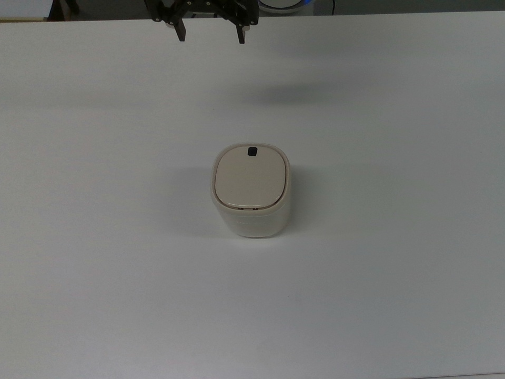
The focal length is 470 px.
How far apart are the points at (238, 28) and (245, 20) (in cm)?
1.6
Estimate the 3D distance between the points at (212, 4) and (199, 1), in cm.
2.2
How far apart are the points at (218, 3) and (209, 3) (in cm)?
1.3
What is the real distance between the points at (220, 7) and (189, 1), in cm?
4.0
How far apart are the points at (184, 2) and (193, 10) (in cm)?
2.5
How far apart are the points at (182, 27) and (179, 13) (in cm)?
5.5
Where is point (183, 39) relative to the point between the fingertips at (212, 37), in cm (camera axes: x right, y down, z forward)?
-4.2, 0.6, -0.8
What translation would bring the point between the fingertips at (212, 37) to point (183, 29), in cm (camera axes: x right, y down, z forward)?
-4.2, -0.9, -0.6
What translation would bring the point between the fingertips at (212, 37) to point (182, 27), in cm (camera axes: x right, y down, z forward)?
-4.1, -1.0, -1.4
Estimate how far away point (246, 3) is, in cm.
62.9
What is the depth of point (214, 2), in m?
0.623
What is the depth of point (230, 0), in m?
0.654
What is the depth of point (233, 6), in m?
0.653
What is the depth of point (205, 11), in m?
0.646
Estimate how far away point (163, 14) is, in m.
0.660
